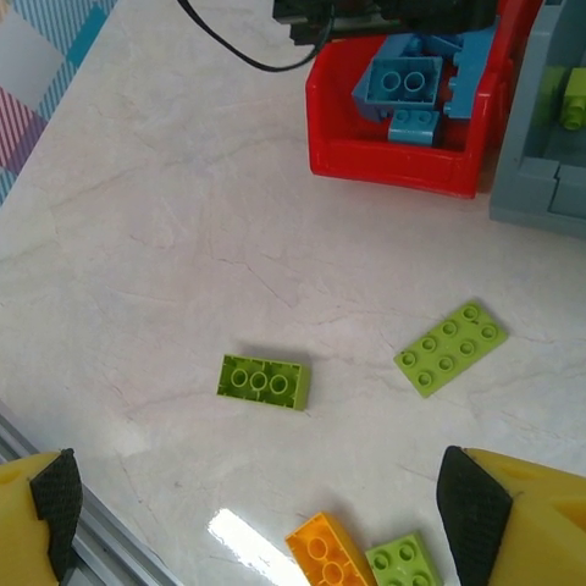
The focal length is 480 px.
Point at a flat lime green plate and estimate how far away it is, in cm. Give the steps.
Location: (451, 348)
Edges: (408, 379), (492, 316)
Apparent span = √((492 − 408)² + (379 − 316)²) = 105 px
True span ≈ 6.5 cm
Distance = focal length × true span / apparent span = 480 × 6.5 / 105 = 29.7 cm
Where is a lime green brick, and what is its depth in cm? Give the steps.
Location: (263, 381)
Edges: (219, 372), (309, 388)
Apparent span = √((309 − 219)² + (388 − 372)²) = 91 px
True span ≈ 6.9 cm
Distance = focal length × true span / apparent span = 480 × 6.9 / 91 = 36.4 cm
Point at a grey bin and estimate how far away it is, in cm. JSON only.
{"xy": [568, 195], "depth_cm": 25.8}
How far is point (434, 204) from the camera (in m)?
0.345
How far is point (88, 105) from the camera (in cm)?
57.1
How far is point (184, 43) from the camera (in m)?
0.523
